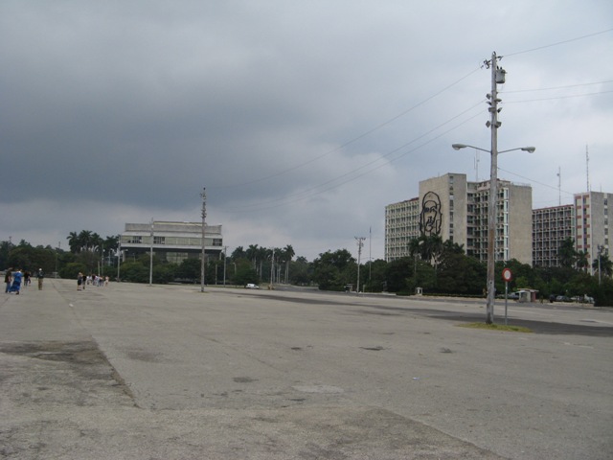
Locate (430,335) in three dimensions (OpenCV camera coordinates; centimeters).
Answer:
(446, 381, 2022)

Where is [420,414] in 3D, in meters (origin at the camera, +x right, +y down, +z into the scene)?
(1.61, 2.59, 7.88)

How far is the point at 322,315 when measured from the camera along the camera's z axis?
98.4ft

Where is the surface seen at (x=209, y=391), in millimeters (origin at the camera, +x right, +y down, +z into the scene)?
(-1549, 2572, 8953)

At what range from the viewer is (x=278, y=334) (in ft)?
60.3

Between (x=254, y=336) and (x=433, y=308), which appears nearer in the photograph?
(x=254, y=336)

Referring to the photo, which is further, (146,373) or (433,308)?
(433,308)

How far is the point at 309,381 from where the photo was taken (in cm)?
1008

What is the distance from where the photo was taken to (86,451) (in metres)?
5.77

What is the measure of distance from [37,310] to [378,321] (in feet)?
51.7

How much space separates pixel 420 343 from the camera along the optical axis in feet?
56.4

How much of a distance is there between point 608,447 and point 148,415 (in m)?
5.63

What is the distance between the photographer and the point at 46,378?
9664mm

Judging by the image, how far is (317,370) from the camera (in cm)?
1138

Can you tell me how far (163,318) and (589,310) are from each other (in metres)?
50.1

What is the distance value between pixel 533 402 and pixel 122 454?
641 cm

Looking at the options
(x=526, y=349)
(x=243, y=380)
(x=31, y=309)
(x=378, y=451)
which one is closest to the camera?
(x=378, y=451)

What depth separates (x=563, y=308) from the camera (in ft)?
211

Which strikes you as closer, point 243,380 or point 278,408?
point 278,408

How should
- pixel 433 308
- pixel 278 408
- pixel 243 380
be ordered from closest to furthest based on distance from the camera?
pixel 278 408
pixel 243 380
pixel 433 308

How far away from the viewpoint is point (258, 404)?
8180 mm

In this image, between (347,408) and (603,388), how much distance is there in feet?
18.2

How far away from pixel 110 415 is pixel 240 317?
1870cm
